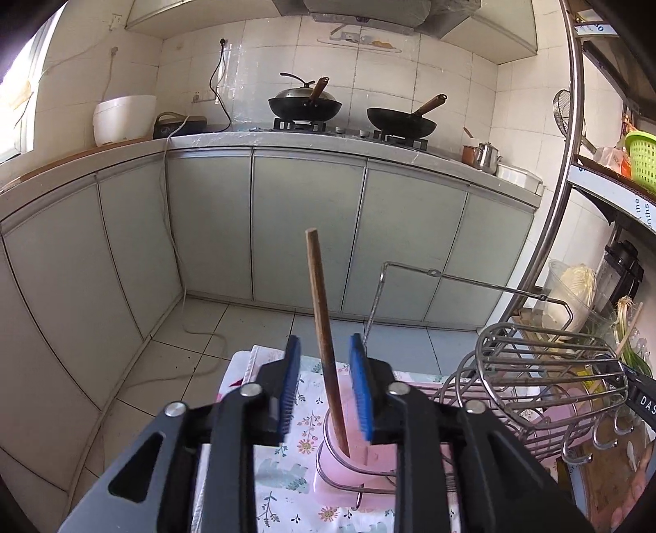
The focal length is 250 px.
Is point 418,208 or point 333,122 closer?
point 418,208

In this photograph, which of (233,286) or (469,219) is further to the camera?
(233,286)

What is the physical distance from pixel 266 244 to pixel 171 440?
952 millimetres

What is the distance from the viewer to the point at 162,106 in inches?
41.74

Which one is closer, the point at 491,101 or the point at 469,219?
the point at 469,219

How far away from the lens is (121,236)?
622mm

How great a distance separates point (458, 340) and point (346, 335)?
0.593 meters

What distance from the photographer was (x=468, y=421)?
5.8cm

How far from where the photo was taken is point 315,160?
30.73 inches

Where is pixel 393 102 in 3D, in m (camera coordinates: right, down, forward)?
(0.361, -0.955, 1.085)

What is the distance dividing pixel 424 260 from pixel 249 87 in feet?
4.255

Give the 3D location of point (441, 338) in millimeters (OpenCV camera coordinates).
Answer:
(569, 293, 1138)

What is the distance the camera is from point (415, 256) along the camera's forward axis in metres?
0.953

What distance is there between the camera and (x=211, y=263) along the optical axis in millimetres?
1026

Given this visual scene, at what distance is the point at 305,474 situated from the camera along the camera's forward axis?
0.729ft

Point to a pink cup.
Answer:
(361, 462)

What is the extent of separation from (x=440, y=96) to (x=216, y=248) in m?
1.018

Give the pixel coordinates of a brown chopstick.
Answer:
(323, 329)

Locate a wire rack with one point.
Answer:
[549, 368]

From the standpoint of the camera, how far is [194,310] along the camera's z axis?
108.7 centimetres

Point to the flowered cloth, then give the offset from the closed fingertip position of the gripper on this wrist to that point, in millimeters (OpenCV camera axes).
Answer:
[287,483], offset (-44, 192, 81)
